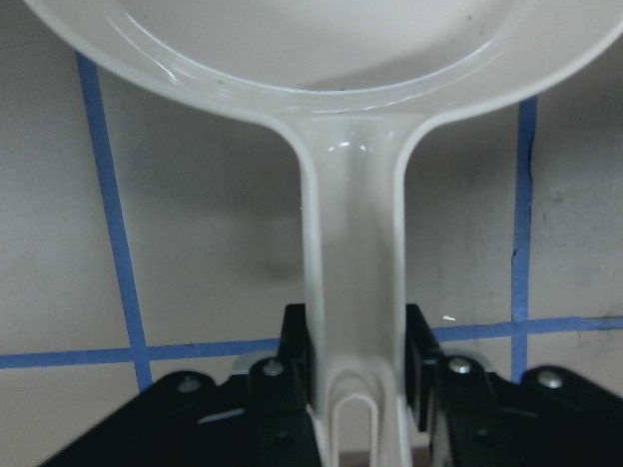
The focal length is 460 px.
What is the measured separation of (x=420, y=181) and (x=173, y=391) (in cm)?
20.2

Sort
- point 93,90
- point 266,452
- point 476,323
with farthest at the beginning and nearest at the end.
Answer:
point 476,323
point 93,90
point 266,452

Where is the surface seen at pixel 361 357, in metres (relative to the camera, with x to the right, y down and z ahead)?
(0.016, 0.039, 0.144)

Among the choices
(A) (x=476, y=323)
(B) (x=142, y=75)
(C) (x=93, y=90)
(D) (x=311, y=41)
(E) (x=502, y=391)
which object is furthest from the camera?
(A) (x=476, y=323)

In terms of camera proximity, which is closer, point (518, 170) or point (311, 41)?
point (311, 41)

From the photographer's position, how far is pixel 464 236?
0.895 feet

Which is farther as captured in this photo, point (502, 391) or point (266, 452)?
point (502, 391)

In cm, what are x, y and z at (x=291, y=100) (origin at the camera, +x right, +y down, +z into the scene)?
(-0.8, -4.9, 17.0)

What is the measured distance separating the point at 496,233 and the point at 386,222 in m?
0.157

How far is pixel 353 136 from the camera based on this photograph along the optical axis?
0.144 meters

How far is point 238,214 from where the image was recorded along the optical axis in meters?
0.269

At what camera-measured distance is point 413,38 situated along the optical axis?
0.179 metres

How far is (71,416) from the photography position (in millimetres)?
291

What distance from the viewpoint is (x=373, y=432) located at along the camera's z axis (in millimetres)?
144

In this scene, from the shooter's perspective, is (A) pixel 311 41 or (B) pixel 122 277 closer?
(A) pixel 311 41

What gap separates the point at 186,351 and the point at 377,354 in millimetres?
174

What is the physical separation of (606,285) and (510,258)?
6.2 centimetres

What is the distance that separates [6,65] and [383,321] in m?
0.250

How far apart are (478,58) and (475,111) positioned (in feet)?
0.139

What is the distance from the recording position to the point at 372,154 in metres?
0.144

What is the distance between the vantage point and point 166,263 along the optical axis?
27.3cm

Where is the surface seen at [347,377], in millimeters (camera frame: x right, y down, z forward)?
(11, 45, 143)

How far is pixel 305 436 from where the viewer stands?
83mm
